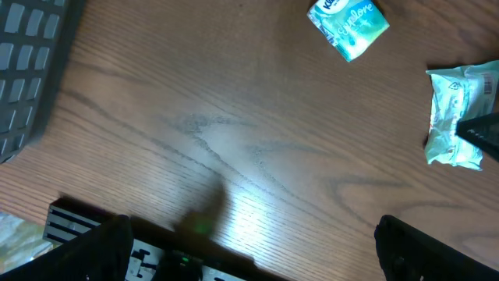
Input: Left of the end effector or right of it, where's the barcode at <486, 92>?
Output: right
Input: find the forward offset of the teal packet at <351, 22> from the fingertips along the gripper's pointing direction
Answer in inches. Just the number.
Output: 8.9
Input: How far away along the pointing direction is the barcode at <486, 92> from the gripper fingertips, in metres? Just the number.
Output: 0.227
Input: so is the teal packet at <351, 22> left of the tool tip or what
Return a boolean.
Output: False
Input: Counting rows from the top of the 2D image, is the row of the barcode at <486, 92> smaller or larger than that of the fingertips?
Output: Smaller
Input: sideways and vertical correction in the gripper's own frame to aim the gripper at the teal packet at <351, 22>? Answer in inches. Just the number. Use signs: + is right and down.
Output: 4.2, -2.7
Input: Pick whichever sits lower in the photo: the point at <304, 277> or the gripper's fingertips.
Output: The point at <304, 277>
